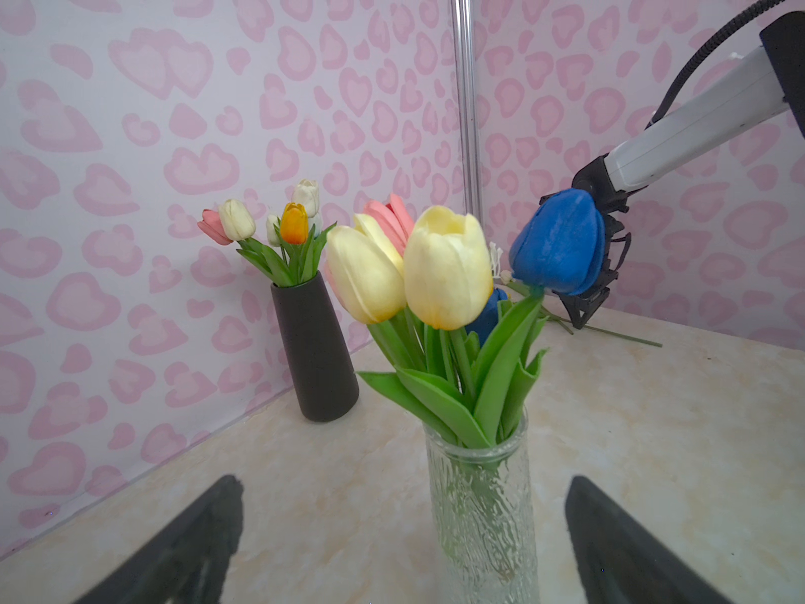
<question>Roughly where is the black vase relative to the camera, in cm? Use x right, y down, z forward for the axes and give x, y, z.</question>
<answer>(-11.6, 8.4, 49.2)</answer>
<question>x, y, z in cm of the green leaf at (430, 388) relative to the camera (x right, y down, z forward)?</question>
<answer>(1.4, 3.8, 15.7)</answer>
